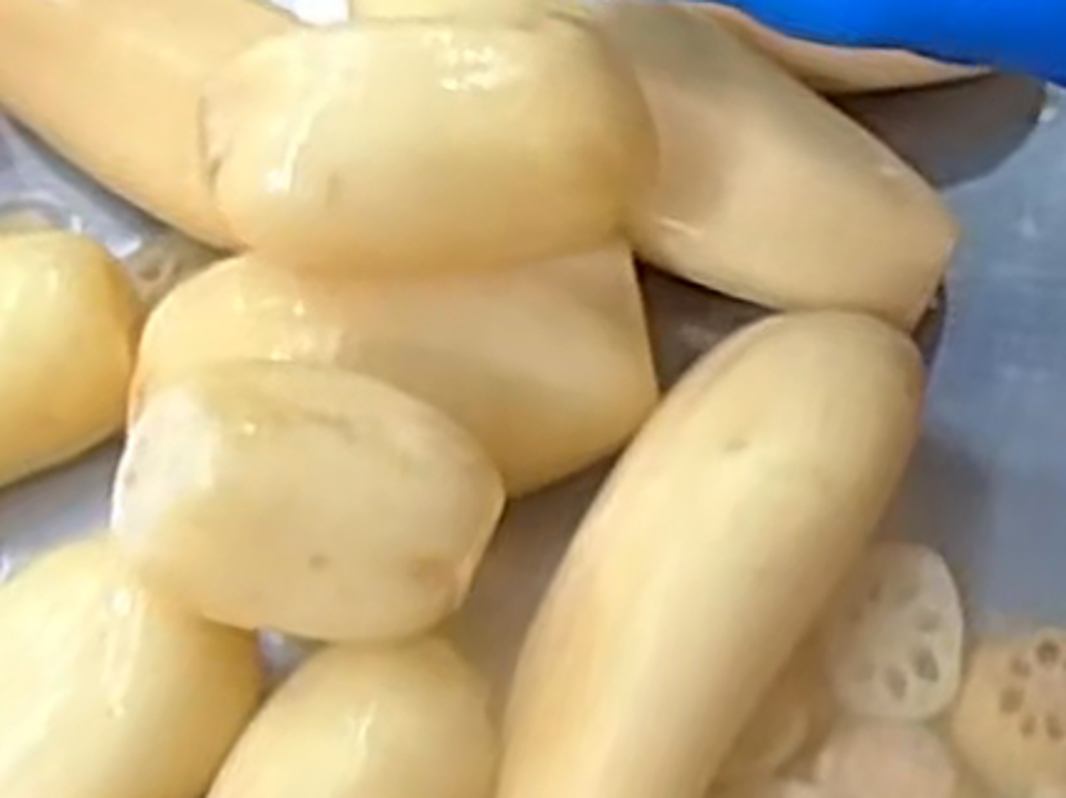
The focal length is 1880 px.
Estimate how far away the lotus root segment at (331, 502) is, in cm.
45.5
